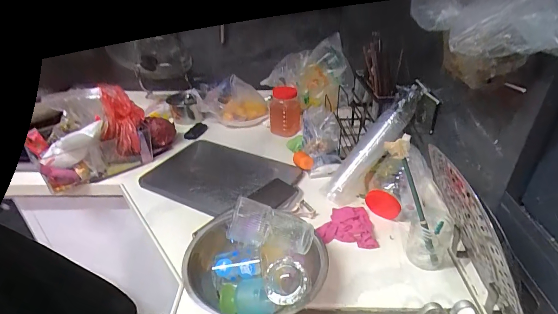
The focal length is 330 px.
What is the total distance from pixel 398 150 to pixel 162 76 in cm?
131.3

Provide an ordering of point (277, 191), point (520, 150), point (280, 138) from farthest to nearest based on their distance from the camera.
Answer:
point (280, 138) → point (277, 191) → point (520, 150)

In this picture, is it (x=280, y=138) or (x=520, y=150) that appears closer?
(x=520, y=150)

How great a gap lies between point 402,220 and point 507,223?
27.2 centimetres

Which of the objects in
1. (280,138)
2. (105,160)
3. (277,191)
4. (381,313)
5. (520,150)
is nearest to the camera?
(520,150)

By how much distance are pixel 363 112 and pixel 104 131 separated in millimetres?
947

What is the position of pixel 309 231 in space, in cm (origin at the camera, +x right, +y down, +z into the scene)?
(6.3, 15.3, 67.9)

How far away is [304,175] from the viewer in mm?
1044

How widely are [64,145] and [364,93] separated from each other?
1.023 meters

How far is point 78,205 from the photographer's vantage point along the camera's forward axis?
112.4 centimetres

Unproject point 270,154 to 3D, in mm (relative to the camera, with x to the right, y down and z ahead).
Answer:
(-28, -10, 1091)

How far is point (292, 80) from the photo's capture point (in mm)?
1292

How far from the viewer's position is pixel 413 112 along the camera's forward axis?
969 millimetres

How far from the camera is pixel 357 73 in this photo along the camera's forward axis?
1.236 meters

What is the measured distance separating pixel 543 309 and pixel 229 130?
1.090 meters

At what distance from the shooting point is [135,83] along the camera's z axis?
5.086 ft

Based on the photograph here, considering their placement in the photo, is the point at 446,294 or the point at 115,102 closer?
the point at 446,294

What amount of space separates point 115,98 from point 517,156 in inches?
45.17

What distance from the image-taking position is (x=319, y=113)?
1.122 m

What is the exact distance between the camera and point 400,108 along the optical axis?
957 millimetres

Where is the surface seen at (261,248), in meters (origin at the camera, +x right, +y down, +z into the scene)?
(-0.037, 0.191, 0.689)

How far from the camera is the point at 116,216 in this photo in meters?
1.110

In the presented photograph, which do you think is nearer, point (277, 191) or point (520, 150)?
point (520, 150)
